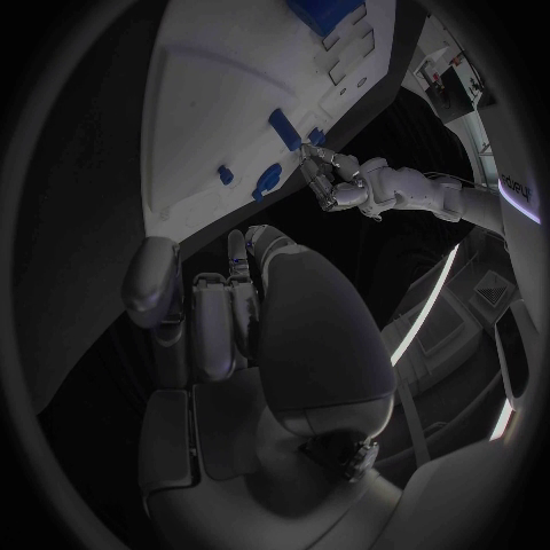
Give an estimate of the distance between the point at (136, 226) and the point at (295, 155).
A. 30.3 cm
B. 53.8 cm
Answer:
A.
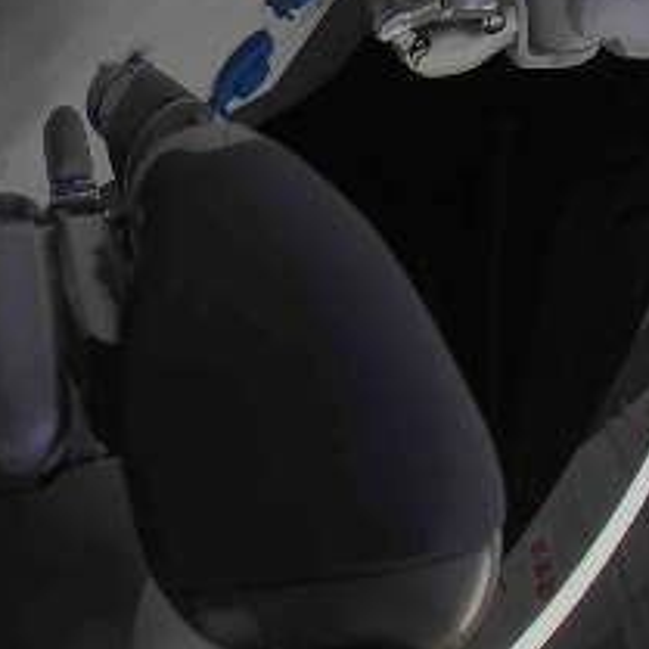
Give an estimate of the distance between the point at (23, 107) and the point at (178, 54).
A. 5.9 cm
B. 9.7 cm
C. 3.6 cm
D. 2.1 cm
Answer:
B.
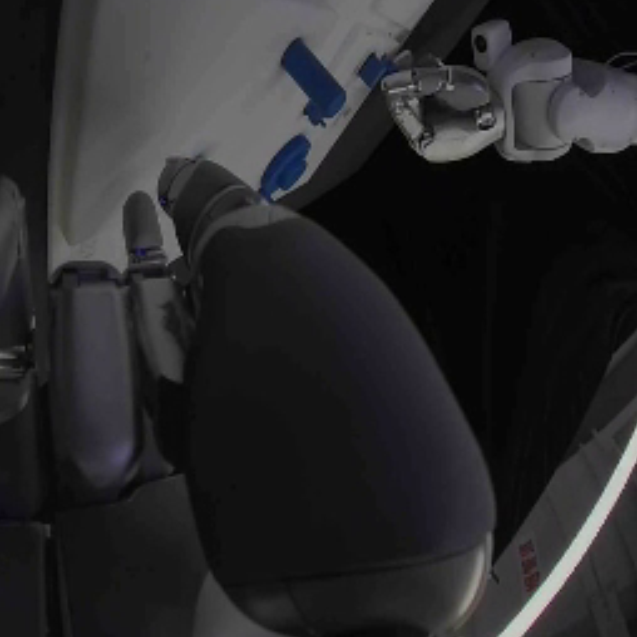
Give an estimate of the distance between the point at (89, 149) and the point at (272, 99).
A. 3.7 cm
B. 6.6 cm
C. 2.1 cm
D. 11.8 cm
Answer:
D.
